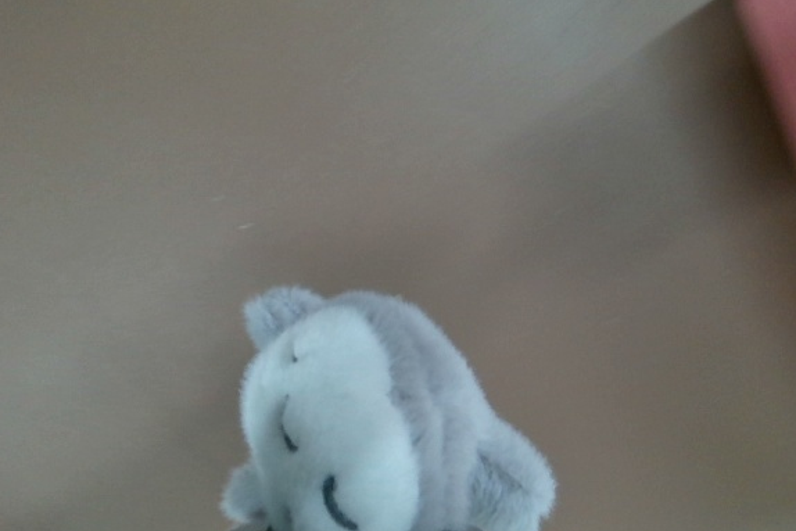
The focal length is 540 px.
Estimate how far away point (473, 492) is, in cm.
13.3
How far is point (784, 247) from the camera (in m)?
0.338
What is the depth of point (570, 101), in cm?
32.2
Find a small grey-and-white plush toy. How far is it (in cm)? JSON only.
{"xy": [383, 451], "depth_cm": 11.5}
